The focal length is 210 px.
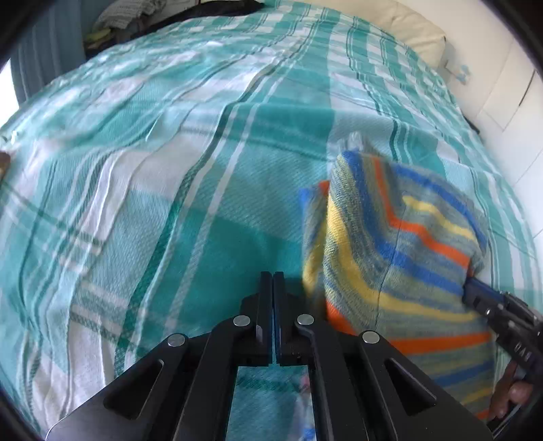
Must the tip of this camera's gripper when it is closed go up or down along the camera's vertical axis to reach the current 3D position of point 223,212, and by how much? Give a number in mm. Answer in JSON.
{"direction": "up", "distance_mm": 43}

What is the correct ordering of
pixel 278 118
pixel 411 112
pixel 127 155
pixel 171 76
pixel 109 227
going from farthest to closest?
pixel 411 112
pixel 171 76
pixel 278 118
pixel 127 155
pixel 109 227

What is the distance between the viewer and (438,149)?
0.22 meters

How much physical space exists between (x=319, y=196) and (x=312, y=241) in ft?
0.11

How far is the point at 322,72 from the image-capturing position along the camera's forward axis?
0.32m

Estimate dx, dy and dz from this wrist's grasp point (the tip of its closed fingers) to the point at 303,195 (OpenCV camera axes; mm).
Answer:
(23, -54, 7)

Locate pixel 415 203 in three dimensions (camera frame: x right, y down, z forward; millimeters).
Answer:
(121, -19, 142)

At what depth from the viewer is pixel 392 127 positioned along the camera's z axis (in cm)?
19.8

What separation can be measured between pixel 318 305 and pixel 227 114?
17.0 cm

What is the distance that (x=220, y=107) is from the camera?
0.18 m

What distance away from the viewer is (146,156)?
131mm

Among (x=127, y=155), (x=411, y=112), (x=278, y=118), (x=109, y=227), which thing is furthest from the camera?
(x=411, y=112)

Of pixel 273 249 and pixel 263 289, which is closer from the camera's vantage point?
pixel 263 289

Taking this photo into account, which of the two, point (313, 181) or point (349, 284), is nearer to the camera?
point (349, 284)

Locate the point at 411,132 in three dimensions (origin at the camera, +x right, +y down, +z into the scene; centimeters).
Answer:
(18.5, -12.1, 20.6)

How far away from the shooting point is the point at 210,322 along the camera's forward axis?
9.1cm

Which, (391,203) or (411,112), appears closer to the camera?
(391,203)

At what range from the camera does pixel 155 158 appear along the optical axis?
0.13m

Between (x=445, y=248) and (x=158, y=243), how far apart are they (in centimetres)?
20.8

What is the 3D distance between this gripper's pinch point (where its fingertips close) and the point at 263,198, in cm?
5.2

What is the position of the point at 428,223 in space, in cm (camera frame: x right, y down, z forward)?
(12.6, -0.2, 13.2)

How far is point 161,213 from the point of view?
113 millimetres

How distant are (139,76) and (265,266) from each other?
356 millimetres

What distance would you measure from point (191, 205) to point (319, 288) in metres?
0.09

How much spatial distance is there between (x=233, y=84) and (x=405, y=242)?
0.25m

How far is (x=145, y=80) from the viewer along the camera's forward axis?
8.53 inches

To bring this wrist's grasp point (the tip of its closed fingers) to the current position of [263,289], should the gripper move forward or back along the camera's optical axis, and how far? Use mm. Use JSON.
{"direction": "back", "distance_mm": 36}
